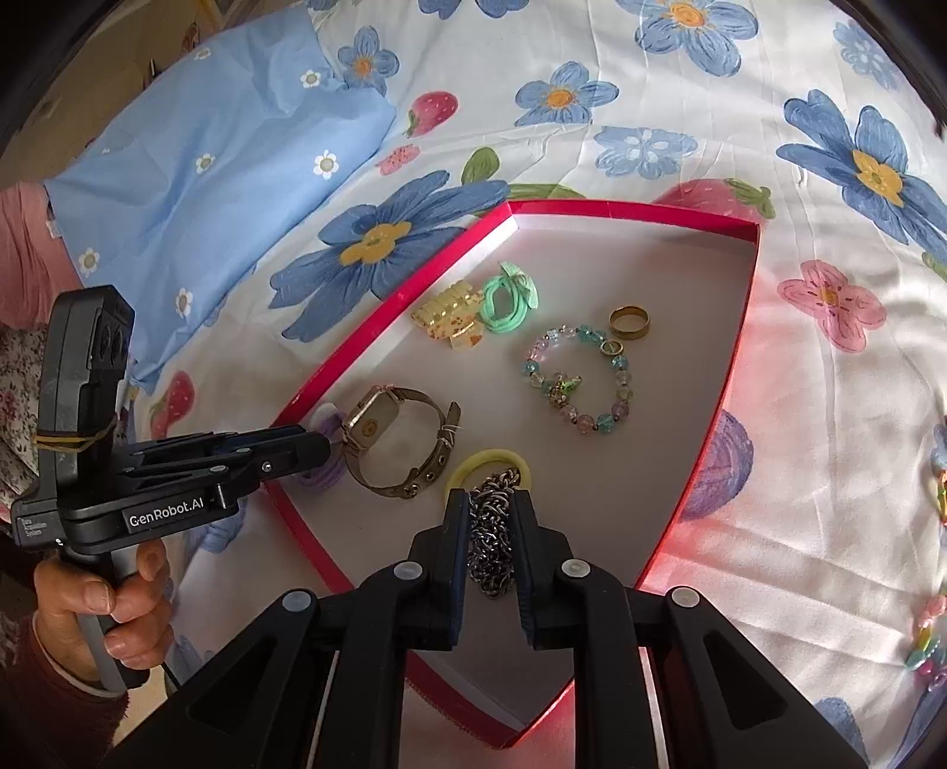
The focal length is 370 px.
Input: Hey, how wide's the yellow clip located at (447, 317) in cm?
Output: 4.0
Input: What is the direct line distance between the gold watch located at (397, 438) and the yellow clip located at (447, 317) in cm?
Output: 7.5
